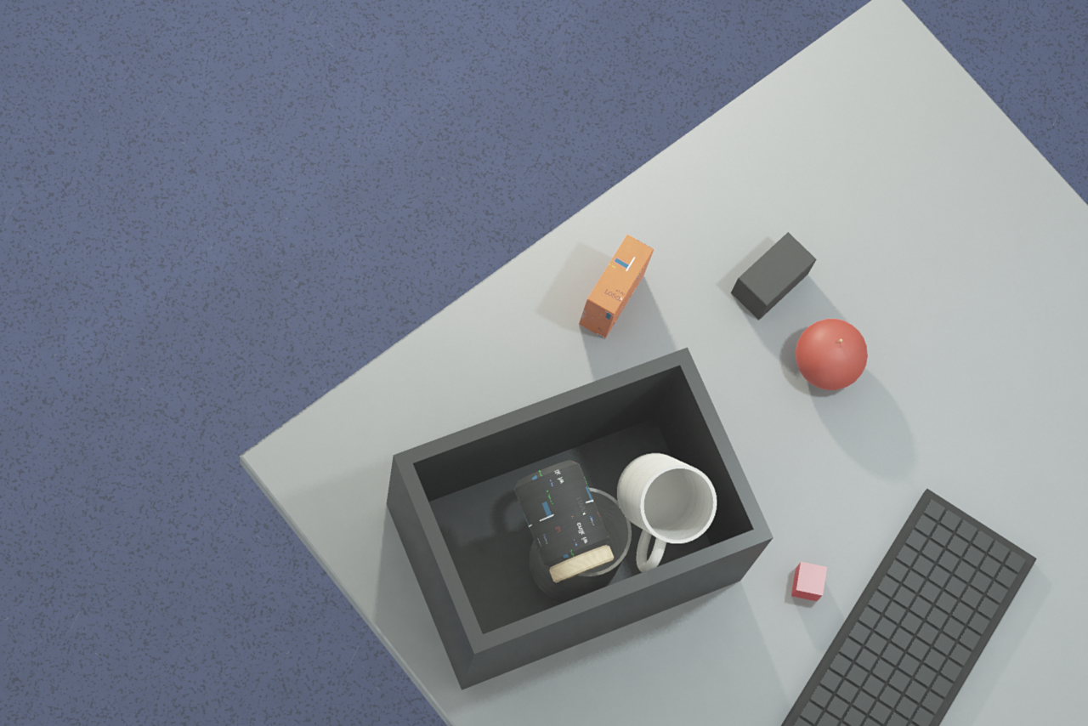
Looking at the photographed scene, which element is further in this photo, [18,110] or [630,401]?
[18,110]

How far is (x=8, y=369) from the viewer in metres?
3.002

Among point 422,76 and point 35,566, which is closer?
point 35,566

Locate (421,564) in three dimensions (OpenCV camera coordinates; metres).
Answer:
(-0.117, 0.193, 2.247)

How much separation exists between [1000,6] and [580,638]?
1.430 m

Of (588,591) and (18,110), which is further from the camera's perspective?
(18,110)

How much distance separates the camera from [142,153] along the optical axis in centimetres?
311.6

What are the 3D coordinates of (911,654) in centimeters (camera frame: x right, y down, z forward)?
(36.2, 28.7, 232.0)

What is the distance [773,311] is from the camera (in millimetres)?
2441

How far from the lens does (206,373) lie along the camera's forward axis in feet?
9.930

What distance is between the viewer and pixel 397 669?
2.928 meters

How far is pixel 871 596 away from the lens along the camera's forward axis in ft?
7.669

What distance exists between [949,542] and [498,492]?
0.456 meters

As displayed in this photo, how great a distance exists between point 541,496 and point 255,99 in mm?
1172

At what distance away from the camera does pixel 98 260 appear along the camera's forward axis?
3061 millimetres

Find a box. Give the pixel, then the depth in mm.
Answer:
[773,275], 2405 mm

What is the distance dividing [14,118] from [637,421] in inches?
45.37

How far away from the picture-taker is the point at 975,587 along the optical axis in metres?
2.349
